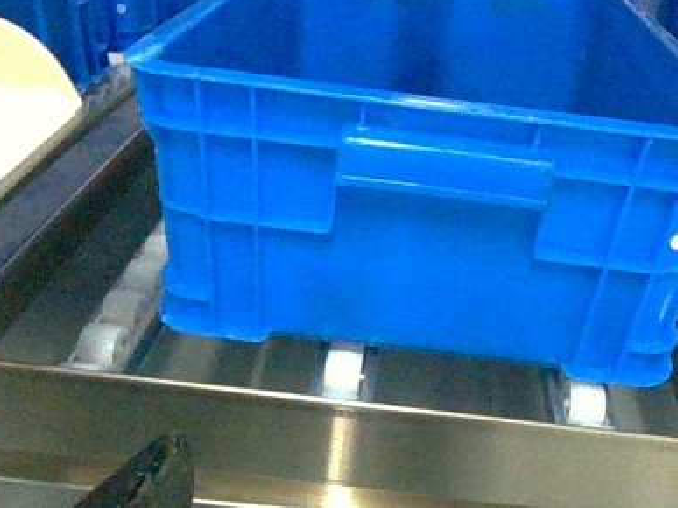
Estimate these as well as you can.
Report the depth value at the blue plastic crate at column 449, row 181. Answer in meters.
0.33 m

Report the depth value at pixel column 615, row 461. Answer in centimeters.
36 cm

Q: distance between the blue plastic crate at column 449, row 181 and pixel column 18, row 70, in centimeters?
20 cm

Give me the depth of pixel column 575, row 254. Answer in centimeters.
36 cm

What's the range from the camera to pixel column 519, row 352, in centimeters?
41 cm

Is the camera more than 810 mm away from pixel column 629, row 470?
nope

